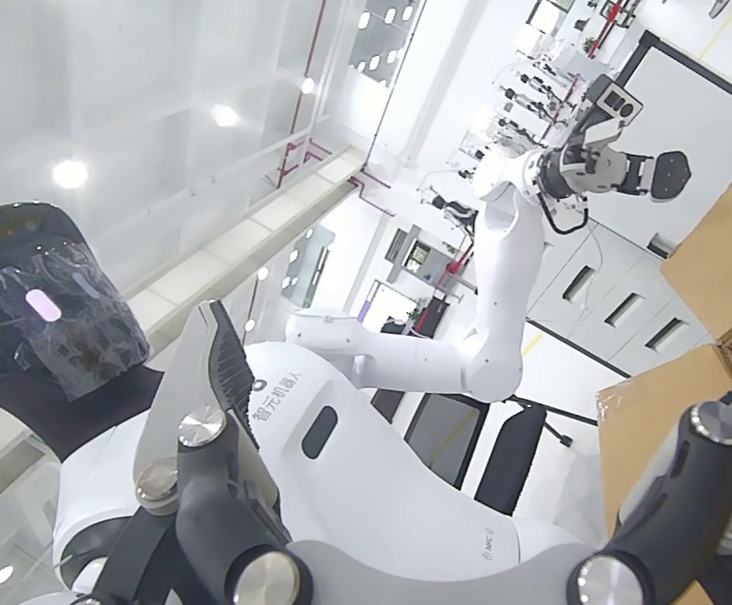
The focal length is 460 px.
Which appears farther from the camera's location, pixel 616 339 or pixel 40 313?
pixel 616 339

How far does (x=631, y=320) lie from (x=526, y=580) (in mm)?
1136

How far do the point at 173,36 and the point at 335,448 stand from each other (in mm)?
4516

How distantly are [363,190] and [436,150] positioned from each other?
3.651 feet

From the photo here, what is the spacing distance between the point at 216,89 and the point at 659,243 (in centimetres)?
462.3

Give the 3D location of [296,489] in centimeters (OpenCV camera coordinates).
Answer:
(-6.0, 16.9, 45.3)

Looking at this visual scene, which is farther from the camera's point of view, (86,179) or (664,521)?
(86,179)

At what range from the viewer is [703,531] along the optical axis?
0.205 ft

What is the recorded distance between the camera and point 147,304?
4.62m

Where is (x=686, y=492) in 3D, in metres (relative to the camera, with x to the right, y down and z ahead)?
(0.047, 0.029, 0.065)

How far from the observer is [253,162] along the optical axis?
552.8 cm

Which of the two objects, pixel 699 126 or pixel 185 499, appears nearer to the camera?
pixel 185 499

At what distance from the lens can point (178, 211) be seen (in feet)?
16.54

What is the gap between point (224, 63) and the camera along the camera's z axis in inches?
177.74

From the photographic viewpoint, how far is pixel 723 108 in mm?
712

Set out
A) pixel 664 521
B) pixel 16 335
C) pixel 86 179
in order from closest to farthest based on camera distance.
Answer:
pixel 664 521, pixel 16 335, pixel 86 179

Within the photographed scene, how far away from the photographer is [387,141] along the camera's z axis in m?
6.01

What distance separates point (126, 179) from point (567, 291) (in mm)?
4410

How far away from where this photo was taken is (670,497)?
0.07 m

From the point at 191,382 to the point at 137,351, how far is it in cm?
48.4

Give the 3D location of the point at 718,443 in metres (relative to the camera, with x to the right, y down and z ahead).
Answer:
(0.055, 0.023, 0.068)

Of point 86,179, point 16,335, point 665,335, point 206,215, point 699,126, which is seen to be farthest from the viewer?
point 206,215

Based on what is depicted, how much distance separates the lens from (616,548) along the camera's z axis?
0.210 ft
